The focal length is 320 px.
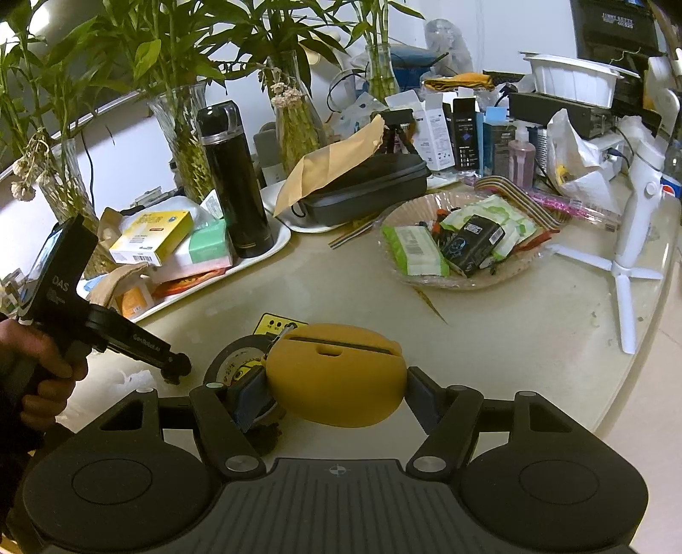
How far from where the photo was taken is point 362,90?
1029mm

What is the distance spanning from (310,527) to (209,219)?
0.514 metres

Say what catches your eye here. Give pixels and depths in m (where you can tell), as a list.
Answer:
- white tripod [631,222]
- black flask [235,183]: 0.422 m
- envelope [328,166]: 0.453 m
- mustard-yellow rounded case [337,375]: 0.120 m

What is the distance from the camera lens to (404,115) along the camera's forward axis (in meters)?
0.559

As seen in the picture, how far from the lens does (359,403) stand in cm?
11.9

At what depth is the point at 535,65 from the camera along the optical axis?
47.3cm

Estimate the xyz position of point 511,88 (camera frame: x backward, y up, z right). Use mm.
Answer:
(-534, 476, 398)

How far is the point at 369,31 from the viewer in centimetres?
52.8

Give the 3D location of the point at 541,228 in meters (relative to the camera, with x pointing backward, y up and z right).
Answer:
(-0.376, 0.096, 0.286)

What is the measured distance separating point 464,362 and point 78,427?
45.6 cm

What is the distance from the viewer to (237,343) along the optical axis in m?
0.274

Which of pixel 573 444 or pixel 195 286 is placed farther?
pixel 195 286

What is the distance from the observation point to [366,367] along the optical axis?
12.2cm

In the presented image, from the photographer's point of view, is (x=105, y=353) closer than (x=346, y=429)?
No

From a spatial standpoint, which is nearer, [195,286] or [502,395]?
[502,395]

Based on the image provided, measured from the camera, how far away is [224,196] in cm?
43.3

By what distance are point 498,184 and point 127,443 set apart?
1.722 ft

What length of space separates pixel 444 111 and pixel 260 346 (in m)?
0.586
